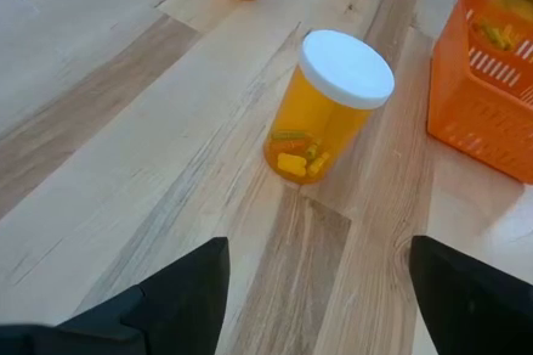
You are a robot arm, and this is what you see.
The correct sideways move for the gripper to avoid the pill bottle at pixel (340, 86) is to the left.
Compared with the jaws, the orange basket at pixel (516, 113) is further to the right in the image.
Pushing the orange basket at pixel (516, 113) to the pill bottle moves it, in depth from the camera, closer
